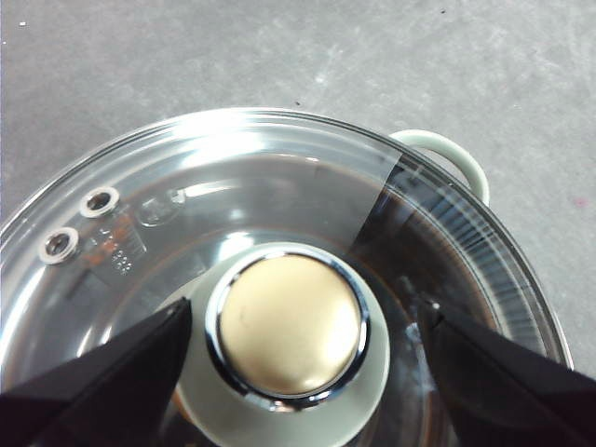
I want to know how far the pot at (446, 155) is from pixel (361, 224). A rough figure will do. 64 millimeters
Who's farther from the camera here, the knob at (290, 321) or the pot at (446, 155)? The pot
When you look at this photo, can you tell me which of the two, pixel (493, 387) or pixel (534, 333), is positioned farther away from the camera that took it? Pixel (534, 333)
From this vantage point, how far off is pixel (462, 215)? A rough figure will do. 215 millimeters
Which is closer to the camera if you compare pixel (209, 167) and pixel (115, 25)? Pixel (209, 167)
How far does the camera sit from pixel (361, 224)? A rough figure will do. 236 millimeters
Measure how far the knob at (290, 321) and pixel (462, 215) are from each other. A rough figure will do. 132 millimeters
How far away from the viewer does pixel (32, 293) sit? A rough figure will do. 177 millimeters
